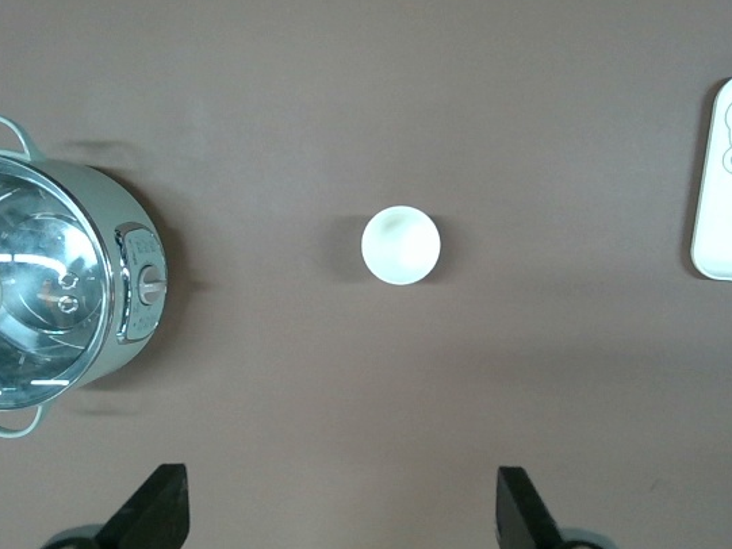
the pot at (x=33, y=299) observed depth ... 21.2 in
3D distance between the cup at (x=402, y=245) and the pot at (x=33, y=299) ... 15.0 in
closer: the cup at (x=402, y=245) or the spot at (x=547, y=505) ... the cup at (x=402, y=245)
the spot at (x=696, y=222) observed depth ... 22.6 in
the spot at (x=659, y=507) z distance from camera ... 24.2 in
sensor-to-spot at (x=334, y=452) distance ... 24.8 in
measured depth of the spot at (x=642, y=49) ... 22.3 in
